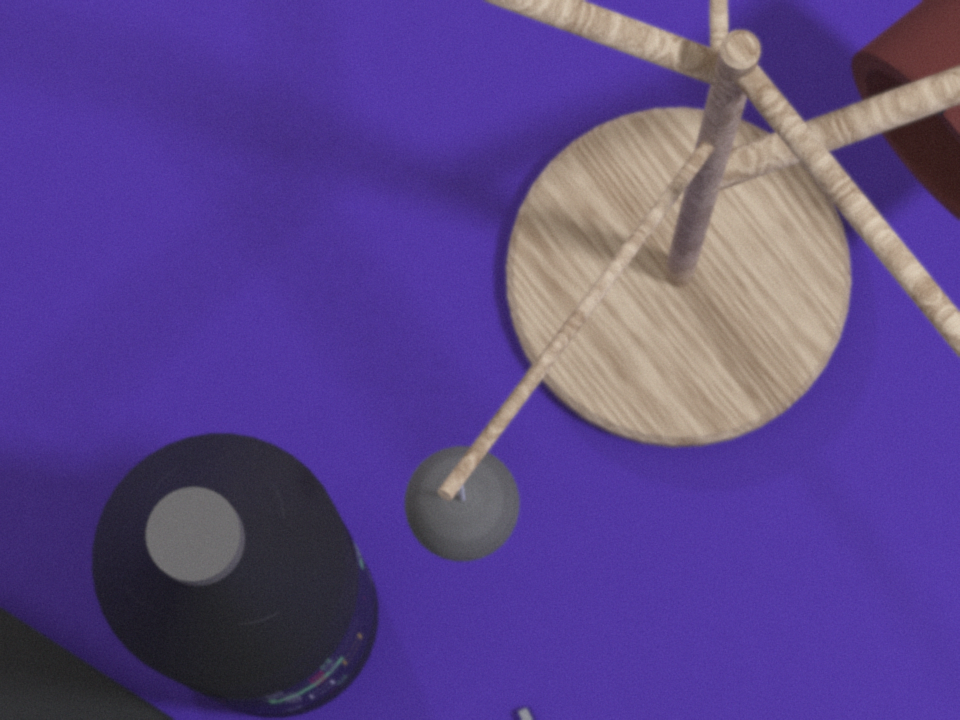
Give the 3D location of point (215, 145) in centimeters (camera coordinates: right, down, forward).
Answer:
(-11.6, -9.4, 124.9)

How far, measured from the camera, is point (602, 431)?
122.5 cm

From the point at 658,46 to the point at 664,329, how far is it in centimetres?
33.1

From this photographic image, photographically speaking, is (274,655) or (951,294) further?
(951,294)

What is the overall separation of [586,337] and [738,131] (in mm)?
112

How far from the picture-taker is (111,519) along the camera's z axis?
3.202 feet

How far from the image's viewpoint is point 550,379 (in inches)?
47.88

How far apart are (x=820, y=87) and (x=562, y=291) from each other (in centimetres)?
14.8

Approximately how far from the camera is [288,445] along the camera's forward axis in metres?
1.226

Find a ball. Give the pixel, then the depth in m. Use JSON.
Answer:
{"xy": [459, 518], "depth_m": 0.965}

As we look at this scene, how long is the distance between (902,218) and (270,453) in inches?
14.71

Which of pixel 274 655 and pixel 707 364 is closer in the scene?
pixel 274 655

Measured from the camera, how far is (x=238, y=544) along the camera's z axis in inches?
35.68

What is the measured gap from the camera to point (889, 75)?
1.148 meters

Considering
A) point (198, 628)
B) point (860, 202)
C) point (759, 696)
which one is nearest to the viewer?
point (860, 202)

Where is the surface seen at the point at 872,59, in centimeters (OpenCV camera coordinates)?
(15.3, -11.7, 111.1)

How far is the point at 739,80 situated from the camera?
0.892 m

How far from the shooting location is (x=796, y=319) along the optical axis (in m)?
1.218
